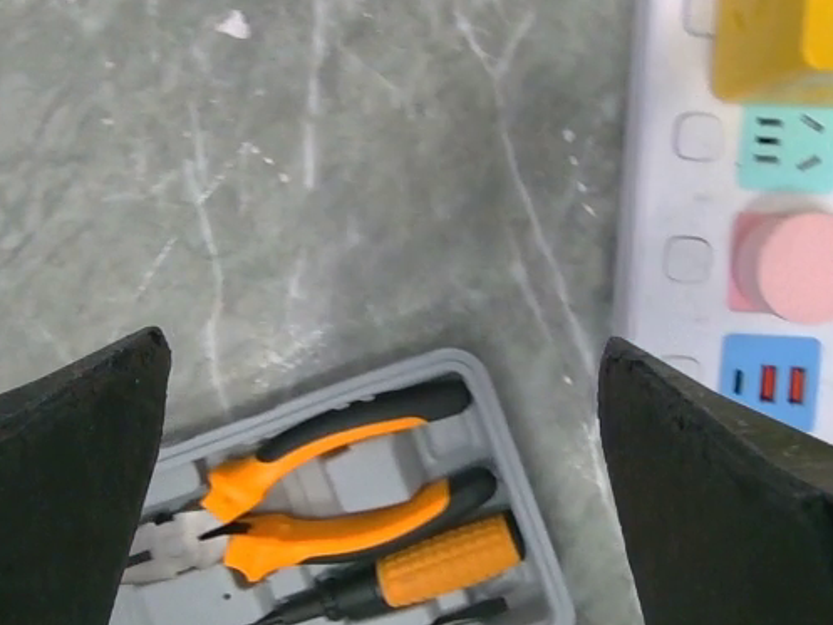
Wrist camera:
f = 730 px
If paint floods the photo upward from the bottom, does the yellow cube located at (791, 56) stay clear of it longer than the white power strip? yes
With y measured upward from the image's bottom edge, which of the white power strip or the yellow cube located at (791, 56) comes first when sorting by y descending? the yellow cube
